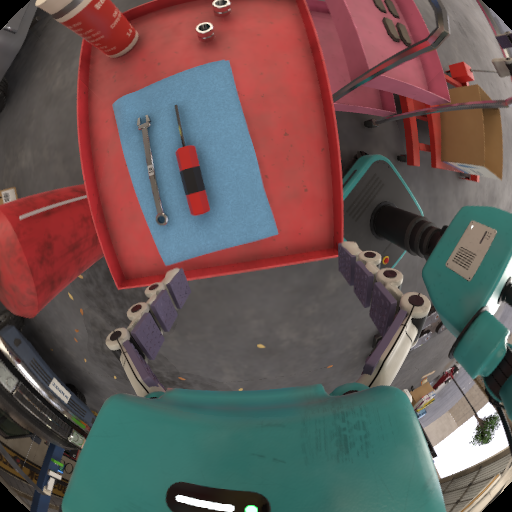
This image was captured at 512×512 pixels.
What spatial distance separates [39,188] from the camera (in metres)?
0.803

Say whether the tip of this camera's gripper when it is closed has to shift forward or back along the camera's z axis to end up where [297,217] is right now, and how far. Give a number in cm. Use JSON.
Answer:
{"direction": "forward", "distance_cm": 17.1}

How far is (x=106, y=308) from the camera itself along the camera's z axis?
1.200 metres

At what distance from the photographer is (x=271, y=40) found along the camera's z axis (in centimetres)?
19.8

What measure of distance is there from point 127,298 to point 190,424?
1450 mm

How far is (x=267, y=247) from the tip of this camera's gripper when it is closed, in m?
0.189

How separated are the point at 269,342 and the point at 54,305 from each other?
191.9cm

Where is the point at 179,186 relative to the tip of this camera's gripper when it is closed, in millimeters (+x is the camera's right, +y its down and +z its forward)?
(-119, -115, 135)

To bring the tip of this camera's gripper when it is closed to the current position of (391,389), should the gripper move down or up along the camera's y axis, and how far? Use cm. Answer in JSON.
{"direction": "down", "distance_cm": 2.0}

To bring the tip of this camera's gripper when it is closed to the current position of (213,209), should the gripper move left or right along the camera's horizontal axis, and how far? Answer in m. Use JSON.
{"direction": "left", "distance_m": 0.068}

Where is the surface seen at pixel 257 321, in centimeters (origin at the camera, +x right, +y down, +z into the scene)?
(1.0, 43.5, 131.8)

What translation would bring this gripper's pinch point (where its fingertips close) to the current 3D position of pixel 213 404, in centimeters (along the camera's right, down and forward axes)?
(-1.3, 2.7, -10.9)

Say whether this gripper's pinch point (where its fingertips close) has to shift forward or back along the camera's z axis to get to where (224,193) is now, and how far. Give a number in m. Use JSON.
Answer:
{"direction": "forward", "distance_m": 0.145}

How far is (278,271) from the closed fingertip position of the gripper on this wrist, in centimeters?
104.5

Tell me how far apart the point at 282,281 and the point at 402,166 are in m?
1.072

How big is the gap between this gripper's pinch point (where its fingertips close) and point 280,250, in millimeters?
195

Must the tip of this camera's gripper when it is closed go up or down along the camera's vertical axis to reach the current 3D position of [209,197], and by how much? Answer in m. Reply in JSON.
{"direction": "up", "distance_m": 0.098}

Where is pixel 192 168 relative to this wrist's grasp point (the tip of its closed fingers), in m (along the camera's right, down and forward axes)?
(-0.089, -0.128, 0.103)

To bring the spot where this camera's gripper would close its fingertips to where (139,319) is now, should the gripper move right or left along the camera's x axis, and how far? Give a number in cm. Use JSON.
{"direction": "left", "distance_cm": 6.8}

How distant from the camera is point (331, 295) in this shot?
128.9 cm
